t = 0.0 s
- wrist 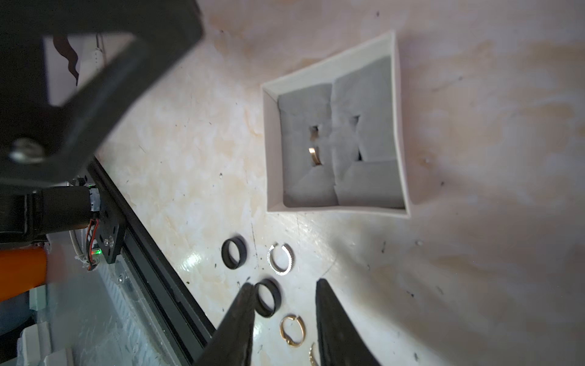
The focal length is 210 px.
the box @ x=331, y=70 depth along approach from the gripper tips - 6 cm
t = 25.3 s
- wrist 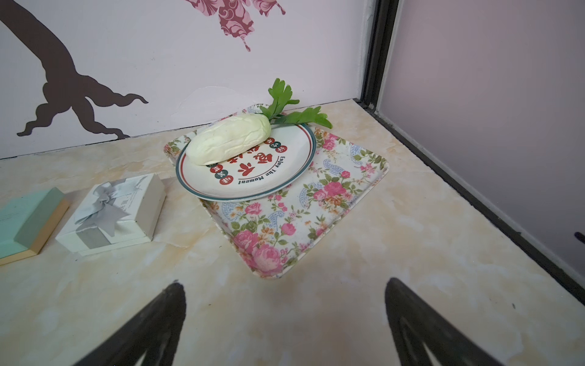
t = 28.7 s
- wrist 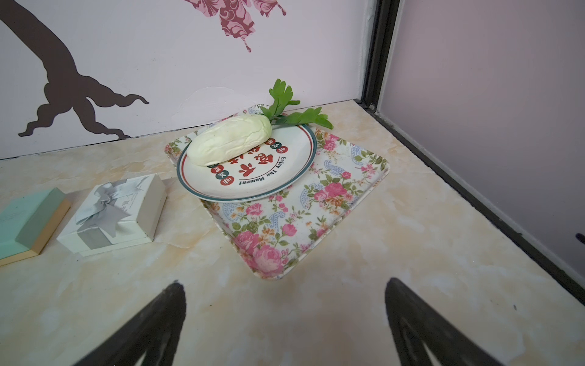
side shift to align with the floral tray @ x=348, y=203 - 7 cm to the right
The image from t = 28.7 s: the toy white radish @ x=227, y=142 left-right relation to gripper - left
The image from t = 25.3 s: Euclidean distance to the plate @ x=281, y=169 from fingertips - 20 cm
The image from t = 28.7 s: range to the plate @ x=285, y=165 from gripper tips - 21 cm
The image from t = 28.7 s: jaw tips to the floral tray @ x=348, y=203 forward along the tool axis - 15 cm
